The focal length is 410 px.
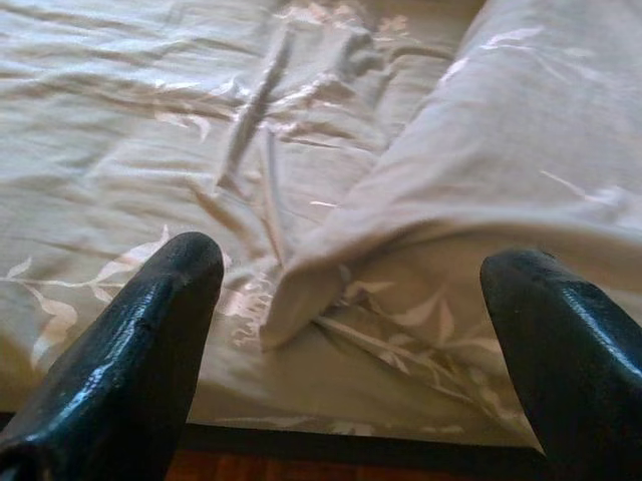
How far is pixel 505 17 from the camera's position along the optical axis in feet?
1.499

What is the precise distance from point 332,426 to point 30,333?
0.917 feet

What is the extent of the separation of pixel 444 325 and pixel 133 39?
1.557ft

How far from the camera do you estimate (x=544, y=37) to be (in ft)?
1.372

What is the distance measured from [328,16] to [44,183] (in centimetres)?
42.5

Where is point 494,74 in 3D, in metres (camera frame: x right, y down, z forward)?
(0.162, -0.159, 0.372)

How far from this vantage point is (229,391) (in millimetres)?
323

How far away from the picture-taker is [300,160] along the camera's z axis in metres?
0.427

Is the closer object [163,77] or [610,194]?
[610,194]

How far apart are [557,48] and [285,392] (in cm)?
42.7

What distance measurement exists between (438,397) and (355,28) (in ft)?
1.592

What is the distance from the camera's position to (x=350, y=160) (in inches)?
17.32

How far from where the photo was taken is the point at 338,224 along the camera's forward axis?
0.281 m

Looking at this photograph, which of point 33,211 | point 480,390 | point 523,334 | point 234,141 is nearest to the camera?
point 523,334

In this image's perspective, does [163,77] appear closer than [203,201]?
No

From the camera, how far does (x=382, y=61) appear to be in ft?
1.779

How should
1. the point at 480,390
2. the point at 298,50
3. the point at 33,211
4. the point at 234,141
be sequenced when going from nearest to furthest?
the point at 480,390 < the point at 33,211 < the point at 234,141 < the point at 298,50

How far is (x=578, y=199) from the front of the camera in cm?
28.8

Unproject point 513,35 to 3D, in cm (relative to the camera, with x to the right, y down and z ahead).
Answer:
(20.4, -22.2, 42.2)

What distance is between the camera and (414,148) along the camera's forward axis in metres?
0.315

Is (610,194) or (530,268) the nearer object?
(530,268)

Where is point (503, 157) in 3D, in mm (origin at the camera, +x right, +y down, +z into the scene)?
(137, -66, 303)

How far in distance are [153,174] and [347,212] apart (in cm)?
20.6
